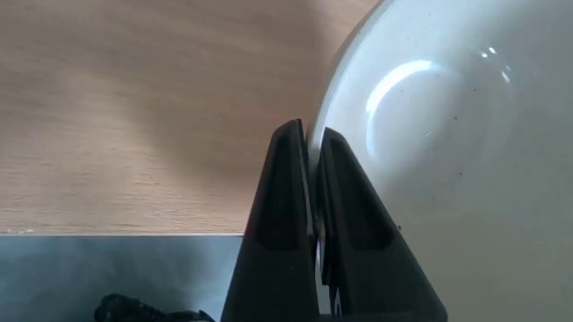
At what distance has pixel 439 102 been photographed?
0.159 meters

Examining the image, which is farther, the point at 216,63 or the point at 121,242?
the point at 121,242

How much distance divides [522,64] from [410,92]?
0.153 ft

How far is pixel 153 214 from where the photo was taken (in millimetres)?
141

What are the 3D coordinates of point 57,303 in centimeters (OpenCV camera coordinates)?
(-47.8, 29.9, 78.6)

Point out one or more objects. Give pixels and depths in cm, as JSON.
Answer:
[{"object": "large bowl", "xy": [493, 149], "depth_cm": 16.6}]

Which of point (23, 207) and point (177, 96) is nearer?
point (23, 207)

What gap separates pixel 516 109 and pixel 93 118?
0.168 meters

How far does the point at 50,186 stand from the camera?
0.121m

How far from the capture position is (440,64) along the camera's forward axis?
152mm

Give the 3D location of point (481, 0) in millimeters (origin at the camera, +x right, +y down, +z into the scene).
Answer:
(68, -56, 132)

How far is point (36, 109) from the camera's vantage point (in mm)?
121

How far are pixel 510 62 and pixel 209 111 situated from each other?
4.93 inches

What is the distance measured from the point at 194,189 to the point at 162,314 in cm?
84.3

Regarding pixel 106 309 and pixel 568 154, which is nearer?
pixel 568 154

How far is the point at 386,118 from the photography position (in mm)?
155

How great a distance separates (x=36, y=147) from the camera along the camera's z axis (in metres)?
0.120

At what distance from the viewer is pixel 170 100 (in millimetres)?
150
